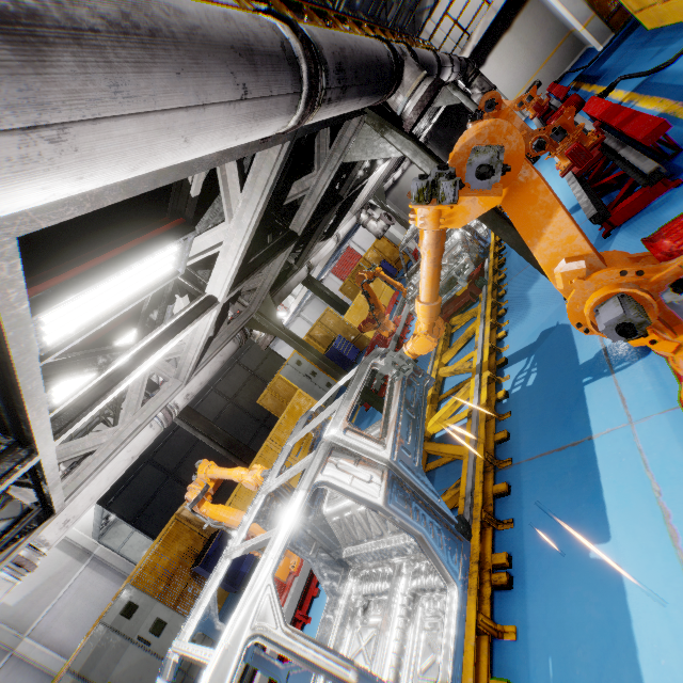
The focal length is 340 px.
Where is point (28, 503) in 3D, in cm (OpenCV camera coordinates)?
(-327, 169, 357)

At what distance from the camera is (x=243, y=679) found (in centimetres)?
466

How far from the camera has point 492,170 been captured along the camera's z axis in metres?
1.80

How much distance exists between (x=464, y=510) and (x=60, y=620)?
2270cm

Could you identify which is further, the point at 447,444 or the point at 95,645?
the point at 95,645

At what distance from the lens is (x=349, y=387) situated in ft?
10.3

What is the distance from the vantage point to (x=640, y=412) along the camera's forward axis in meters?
2.70

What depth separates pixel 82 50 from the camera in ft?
2.68

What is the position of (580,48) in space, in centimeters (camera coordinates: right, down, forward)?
(1051, -1291, 1505)

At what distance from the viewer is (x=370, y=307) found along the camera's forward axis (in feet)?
30.7

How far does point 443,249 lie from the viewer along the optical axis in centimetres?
224

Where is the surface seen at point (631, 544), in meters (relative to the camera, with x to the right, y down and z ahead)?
(1.86, 1.31, 2.20)

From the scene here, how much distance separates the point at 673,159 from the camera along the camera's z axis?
4.46 m

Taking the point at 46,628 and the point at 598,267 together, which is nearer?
the point at 598,267

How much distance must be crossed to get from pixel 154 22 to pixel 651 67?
10.5 m

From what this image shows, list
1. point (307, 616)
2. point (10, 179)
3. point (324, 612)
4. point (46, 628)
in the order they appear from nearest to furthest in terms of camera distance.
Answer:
point (10, 179) < point (324, 612) < point (307, 616) < point (46, 628)

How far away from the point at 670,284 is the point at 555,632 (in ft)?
7.47

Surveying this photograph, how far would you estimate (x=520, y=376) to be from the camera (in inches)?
168

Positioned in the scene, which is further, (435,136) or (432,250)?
(435,136)

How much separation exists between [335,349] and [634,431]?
35.6ft

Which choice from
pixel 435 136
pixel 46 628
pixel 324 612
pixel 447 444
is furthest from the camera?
pixel 435 136

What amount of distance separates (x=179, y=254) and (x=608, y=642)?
420 centimetres

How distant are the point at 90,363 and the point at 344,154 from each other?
3606mm
